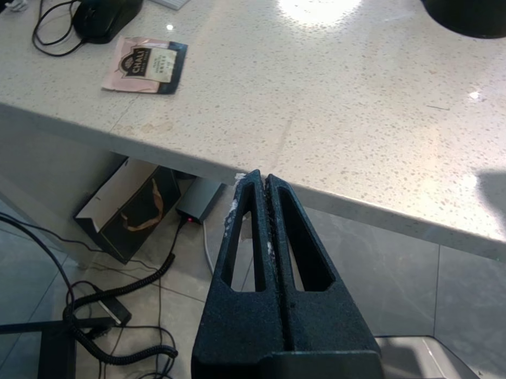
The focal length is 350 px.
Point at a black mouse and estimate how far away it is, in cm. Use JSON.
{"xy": [102, 18], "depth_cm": 44.8}
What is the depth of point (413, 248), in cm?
121.5
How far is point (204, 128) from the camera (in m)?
0.389
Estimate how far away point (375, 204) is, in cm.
34.3
